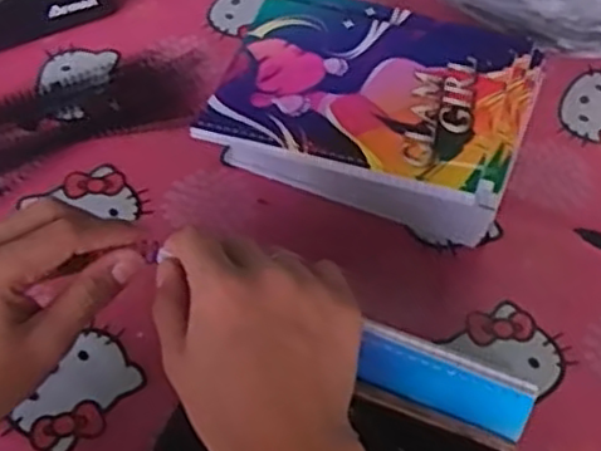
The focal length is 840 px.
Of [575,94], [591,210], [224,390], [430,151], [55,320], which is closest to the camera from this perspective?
[224,390]

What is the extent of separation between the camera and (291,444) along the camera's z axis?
1.212ft

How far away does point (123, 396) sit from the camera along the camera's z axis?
1.842ft

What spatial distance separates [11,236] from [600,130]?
0.463 metres

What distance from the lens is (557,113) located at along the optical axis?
673mm

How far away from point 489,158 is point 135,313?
10.41 inches

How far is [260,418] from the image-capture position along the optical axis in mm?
369

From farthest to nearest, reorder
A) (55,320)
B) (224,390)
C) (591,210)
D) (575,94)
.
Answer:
(575,94) > (591,210) > (55,320) > (224,390)

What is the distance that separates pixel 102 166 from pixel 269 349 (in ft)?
1.131

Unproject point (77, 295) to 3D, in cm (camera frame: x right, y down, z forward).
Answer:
(-11.1, 3.5, 42.8)

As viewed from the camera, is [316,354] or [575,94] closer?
[316,354]

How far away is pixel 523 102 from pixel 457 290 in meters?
0.146

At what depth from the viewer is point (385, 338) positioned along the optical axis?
0.410 m

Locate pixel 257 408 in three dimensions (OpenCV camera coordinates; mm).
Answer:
(-18, 79, 369)

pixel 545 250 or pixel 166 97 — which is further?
pixel 166 97

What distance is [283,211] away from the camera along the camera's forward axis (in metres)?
0.629

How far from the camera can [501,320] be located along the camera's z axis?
57.7 centimetres

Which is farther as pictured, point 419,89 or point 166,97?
point 166,97

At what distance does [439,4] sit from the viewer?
0.742 metres

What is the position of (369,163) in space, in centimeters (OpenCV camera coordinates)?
(4.5, -4.1, 55.4)

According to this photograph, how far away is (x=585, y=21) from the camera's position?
675mm

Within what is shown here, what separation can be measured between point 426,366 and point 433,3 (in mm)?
438

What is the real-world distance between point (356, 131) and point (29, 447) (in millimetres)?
295
